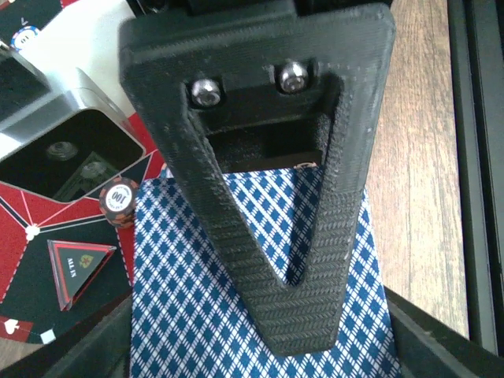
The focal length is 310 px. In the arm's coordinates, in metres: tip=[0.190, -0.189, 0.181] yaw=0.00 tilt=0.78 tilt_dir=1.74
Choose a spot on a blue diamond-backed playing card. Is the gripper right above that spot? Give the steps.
Blue diamond-backed playing card: pixel (193, 330)
Where the gripper would land: (257, 304)
Gap right in the image ≈ -0.013 m
Gap up in the image ≈ -0.006 m
Image right, in the arm's axes = (cos(yaw), sin(yaw)) = (cos(0.00), sin(0.00)) = (1.000, 0.000)
Image up, in the arm's axes = (-sin(yaw), cos(yaw)) = (0.000, 1.000)
Move = gap right × image right + gap up × image up = -0.013 × (1.000, 0.000) + (-0.006) × (0.000, 1.000) = (-0.013, -0.006) m
New position = tip + move = (0.190, -0.189) + (-0.013, -0.006) = (0.177, -0.195) m
Distance to move = √((-0.013)² + (-0.006)²) = 0.014 m
Lined up (within 0.02 m)? 0.014 < 0.02, so yes
